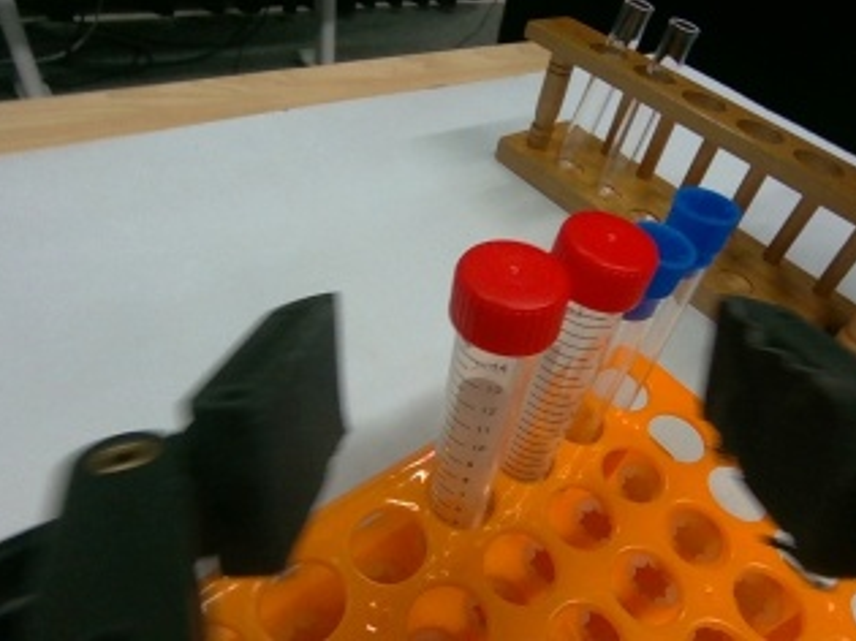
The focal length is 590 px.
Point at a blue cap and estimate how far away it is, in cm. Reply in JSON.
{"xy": [705, 215], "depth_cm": 14.3}
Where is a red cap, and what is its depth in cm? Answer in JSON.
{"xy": [512, 283], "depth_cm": 10.0}
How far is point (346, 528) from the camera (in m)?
0.14
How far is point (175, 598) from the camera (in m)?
0.05
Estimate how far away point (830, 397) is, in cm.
7.1
